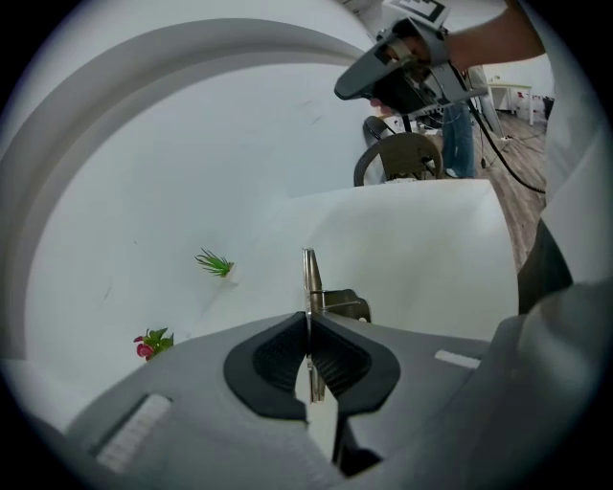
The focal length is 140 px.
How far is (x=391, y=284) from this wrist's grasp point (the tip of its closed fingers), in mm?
143

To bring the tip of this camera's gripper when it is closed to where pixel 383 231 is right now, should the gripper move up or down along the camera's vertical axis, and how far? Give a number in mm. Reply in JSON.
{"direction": "up", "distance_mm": 76}

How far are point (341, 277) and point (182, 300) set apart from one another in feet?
1.502

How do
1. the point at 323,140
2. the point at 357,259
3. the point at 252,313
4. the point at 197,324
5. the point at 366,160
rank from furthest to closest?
the point at 366,160 → the point at 323,140 → the point at 197,324 → the point at 252,313 → the point at 357,259

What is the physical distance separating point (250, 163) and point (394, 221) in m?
0.479

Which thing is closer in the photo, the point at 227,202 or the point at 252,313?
the point at 252,313

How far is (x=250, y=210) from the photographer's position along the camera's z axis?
47.2 centimetres

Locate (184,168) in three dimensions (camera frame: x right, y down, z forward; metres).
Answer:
(-0.349, -0.213, 0.312)

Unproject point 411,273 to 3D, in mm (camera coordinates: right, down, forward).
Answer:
(155, 45, 185)

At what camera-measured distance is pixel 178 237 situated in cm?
32.7

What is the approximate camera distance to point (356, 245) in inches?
10.57

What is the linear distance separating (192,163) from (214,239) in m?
0.241

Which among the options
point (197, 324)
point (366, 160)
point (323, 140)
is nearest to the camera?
point (197, 324)

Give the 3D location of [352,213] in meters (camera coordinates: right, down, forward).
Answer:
(0.109, -0.069, 0.329)

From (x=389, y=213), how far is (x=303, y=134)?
0.588m

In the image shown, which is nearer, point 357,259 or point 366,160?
point 357,259

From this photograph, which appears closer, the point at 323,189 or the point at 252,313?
the point at 252,313

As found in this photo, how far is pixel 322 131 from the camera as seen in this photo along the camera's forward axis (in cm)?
67.6

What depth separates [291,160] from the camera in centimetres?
56.6

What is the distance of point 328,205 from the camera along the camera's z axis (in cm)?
40.3

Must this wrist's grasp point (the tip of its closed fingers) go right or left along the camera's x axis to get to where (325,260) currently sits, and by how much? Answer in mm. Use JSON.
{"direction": "right", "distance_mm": 29}

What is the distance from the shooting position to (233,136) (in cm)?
39.0

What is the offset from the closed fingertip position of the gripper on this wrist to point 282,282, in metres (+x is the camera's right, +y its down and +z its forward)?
(-0.062, 0.033, 0.195)

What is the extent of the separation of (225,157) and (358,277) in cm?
50.6

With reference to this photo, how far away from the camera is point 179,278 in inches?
13.11

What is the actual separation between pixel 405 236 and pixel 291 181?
1.623 ft

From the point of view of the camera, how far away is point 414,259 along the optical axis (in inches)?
7.64
